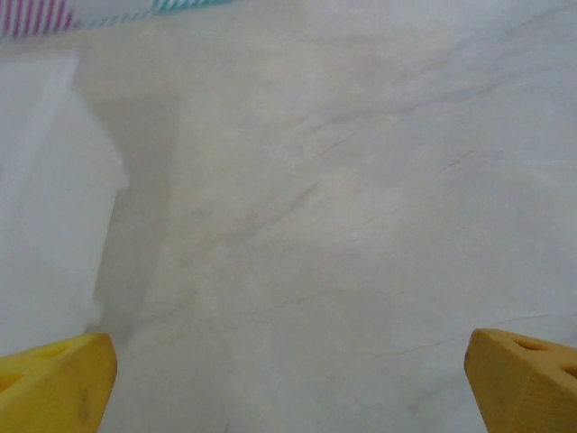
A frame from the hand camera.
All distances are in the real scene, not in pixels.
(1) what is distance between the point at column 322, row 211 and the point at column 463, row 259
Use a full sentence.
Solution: Measured in 3D, the distance from the point at column 322, row 211 to the point at column 463, row 259 is 8.0 cm.
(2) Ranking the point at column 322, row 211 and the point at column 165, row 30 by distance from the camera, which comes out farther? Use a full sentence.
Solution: Comparing the point at column 322, row 211 with the point at column 165, row 30, the object at greater depth is the point at column 165, row 30.
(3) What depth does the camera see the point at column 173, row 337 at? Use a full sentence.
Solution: Measured from the camera, the point at column 173, row 337 is 18.1 cm away.
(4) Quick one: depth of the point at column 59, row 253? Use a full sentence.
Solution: The camera depth at the point at column 59, row 253 is 16.4 cm.
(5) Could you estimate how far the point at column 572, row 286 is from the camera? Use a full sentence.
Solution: The distance from the camera to the point at column 572, row 286 is 16.9 cm.
